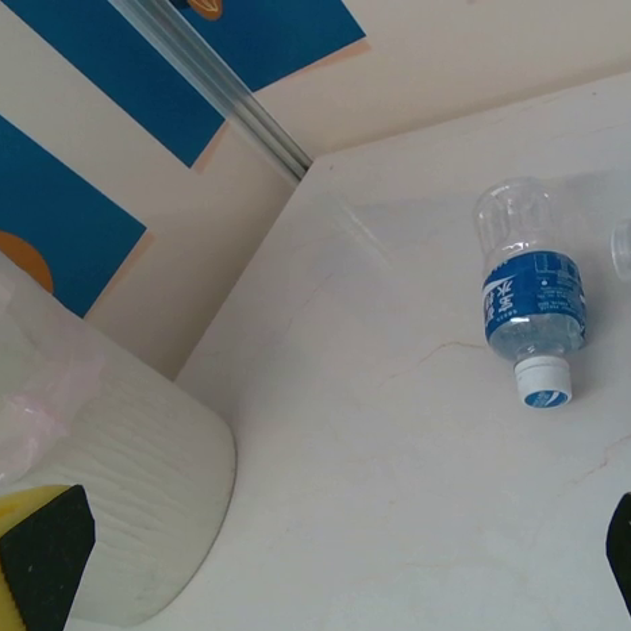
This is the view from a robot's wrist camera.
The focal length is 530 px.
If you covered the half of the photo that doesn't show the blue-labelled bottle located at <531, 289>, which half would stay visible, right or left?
right

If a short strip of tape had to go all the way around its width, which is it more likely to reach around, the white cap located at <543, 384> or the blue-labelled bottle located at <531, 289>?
the white cap

